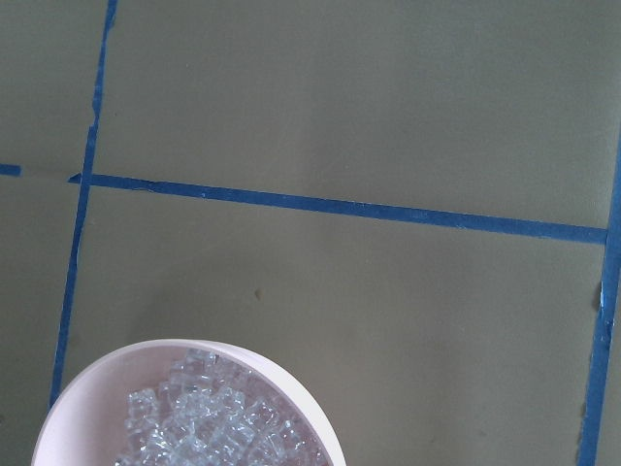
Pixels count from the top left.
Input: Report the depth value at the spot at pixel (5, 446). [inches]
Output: The camera is 15.7 in from the spot at pixel (5, 446).
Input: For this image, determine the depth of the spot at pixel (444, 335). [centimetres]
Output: Maybe 30.8 cm.
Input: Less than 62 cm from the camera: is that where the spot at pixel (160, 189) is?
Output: yes
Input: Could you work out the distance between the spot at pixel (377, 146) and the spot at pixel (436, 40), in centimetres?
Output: The distance is about 8.4 cm.
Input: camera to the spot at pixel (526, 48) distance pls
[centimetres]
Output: It's 30.3 cm away.
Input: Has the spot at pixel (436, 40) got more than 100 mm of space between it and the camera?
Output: yes
